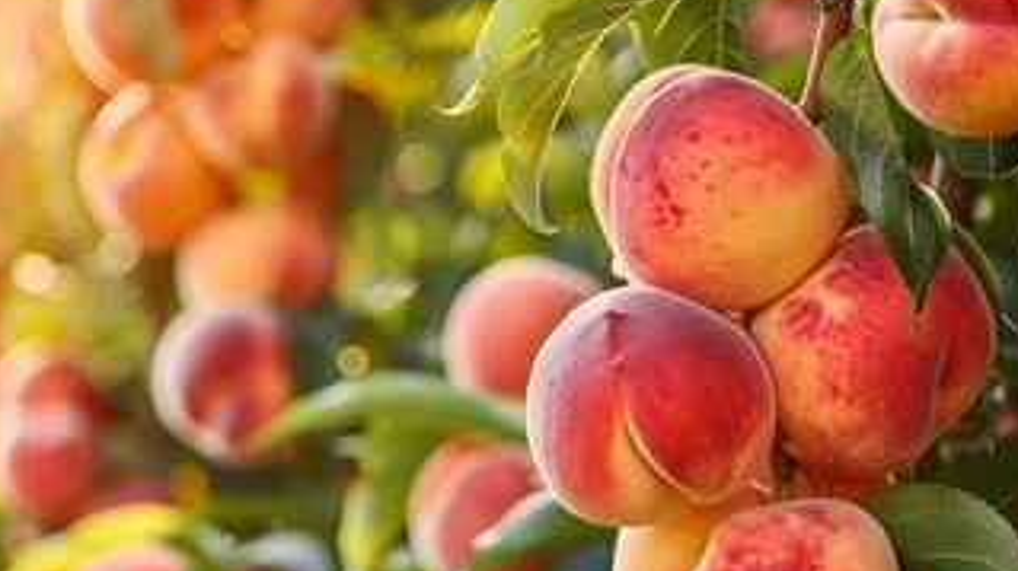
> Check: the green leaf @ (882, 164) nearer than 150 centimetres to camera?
yes
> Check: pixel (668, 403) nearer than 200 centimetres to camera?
yes
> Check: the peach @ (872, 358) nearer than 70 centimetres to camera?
no
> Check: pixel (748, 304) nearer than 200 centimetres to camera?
yes
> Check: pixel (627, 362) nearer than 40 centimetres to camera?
no
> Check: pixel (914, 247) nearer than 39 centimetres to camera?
no
